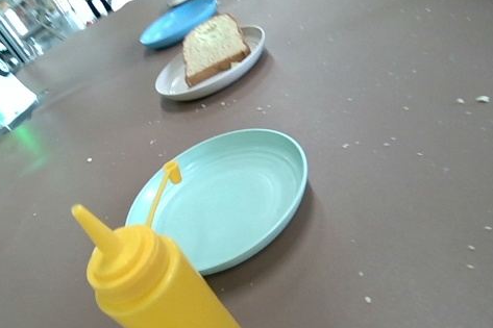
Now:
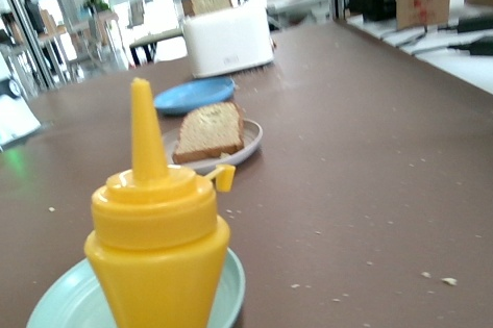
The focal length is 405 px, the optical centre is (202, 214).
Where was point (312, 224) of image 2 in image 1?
[341, 95]
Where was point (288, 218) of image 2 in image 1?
[317, 97]
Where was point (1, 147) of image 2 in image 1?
[9, 127]
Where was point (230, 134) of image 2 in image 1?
[234, 43]
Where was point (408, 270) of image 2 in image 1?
[442, 103]
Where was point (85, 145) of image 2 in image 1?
[92, 99]
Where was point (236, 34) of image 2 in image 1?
out of view
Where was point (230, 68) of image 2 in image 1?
out of view
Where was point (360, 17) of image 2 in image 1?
out of view
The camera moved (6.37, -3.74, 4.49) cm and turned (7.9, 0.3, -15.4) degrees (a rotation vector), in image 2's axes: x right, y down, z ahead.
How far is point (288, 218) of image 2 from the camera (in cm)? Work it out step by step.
Same point in image 1: (317, 97)
Lens distortion: small
Corrected for the turn = (317, 97) rotated by (-7.9, -0.3, 15.4) degrees = (331, 188)
Shift in x = 331 - 288 = 43 px
Pixels from centre = 331 - 202 = 129 px
Depth = (focal length * move right - pixels from centre * move ahead) / shift = (405 * 6.37 - 129 * 4.49) / 43 = (2579.85 - 579.21) / 43 = 2000.64 / 43 = 46.5 cm
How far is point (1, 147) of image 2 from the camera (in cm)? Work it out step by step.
Same point in image 1: (9, 127)
Lens distortion: small
Corrected for the turn = (9, 127) rotated by (-7.9, -0.3, 15.4) degrees = (34, 137)
Shift in x = 34 - 1 = 33 px
Pixels from centre = 34 - 202 = -168 px
Depth = (focal length * move right - pixels from centre * move ahead) / shift = (405 * 6.37 - (-168) * 4.49) / 33 = (2579.85 - (-754.32)) / 33 = 3334.17 / 33 = 101.0 cm
